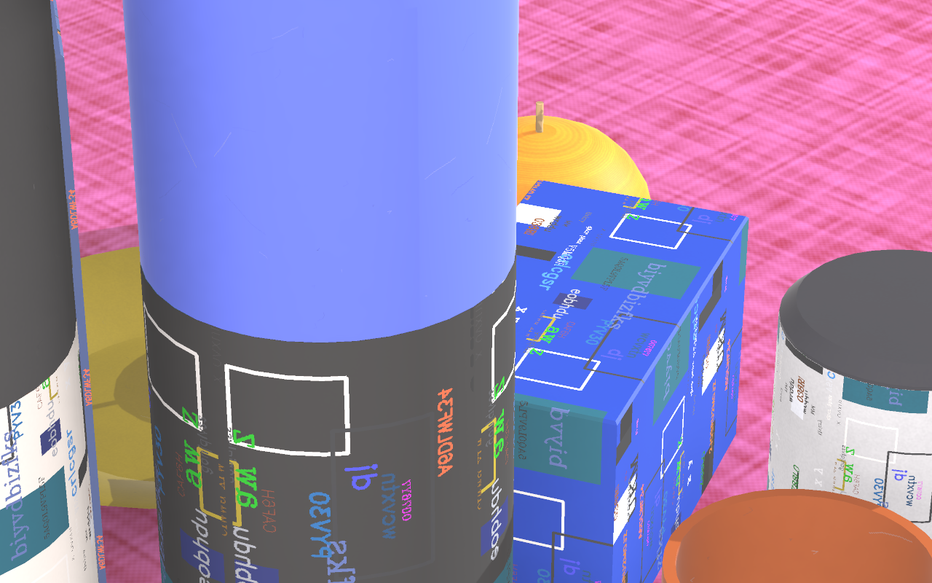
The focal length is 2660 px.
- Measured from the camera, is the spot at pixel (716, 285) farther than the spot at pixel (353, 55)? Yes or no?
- yes
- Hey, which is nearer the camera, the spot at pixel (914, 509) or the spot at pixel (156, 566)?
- The spot at pixel (914, 509) is nearer.
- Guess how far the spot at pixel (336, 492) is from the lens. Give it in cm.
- The camera is 60.4 cm from the spot at pixel (336, 492).
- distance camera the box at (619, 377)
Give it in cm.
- The camera is 71.9 cm from the box at (619, 377).
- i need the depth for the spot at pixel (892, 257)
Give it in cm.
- Looks like 68.7 cm.
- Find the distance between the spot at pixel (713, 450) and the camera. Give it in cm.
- It's 81.2 cm away.
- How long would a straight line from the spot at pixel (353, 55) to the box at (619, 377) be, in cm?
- It's about 19.3 cm.
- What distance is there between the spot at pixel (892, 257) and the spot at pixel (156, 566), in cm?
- About 23.7 cm.
